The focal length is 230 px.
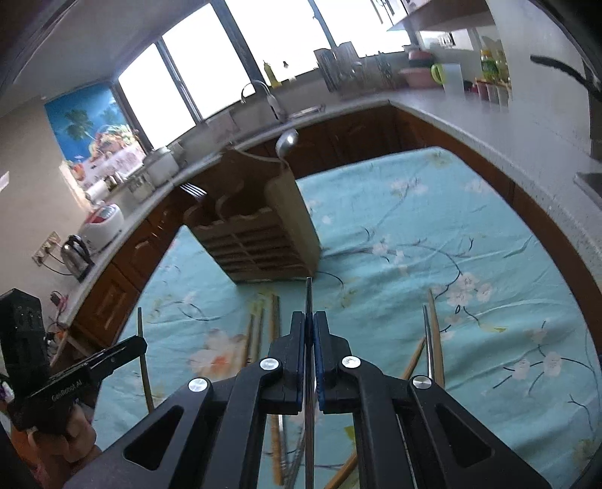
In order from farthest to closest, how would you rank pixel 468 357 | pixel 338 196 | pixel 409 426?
pixel 338 196
pixel 468 357
pixel 409 426

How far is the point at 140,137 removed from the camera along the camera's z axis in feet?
5.50

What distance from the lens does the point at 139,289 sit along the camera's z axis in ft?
3.25

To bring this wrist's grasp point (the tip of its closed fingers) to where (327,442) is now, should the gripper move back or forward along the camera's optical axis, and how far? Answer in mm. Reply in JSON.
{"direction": "forward", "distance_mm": 25}

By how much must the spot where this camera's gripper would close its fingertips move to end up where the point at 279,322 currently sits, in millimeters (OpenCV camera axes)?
(-33, 41, 146)

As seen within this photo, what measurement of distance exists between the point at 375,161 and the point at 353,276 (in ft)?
1.11

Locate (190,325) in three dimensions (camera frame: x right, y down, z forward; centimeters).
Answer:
(-18.4, 10.6, 32.8)

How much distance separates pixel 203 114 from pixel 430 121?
74.86 inches

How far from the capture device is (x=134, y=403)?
0.783 feet

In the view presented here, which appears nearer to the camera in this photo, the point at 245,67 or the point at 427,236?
the point at 427,236

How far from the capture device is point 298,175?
125.6cm

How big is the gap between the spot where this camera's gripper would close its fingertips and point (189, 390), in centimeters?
8.1

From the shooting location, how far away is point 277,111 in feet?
4.44

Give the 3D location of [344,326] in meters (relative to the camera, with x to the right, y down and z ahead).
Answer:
(0.041, 0.072, 0.238)

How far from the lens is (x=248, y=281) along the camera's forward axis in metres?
0.35

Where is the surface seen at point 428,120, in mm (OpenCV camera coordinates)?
(373, -421, 543)

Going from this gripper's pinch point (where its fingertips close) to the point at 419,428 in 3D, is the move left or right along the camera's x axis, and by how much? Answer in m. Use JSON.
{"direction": "right", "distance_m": 0.032}

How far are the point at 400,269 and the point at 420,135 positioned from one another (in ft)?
2.28

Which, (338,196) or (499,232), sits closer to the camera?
(499,232)

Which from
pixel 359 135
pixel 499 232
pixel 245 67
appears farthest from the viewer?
pixel 245 67

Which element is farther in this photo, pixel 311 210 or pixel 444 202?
pixel 311 210

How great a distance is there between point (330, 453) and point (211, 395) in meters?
0.16

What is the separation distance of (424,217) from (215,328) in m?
0.34

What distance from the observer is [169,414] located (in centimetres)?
4.8

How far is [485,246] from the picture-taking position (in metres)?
0.23

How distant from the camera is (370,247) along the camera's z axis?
307mm
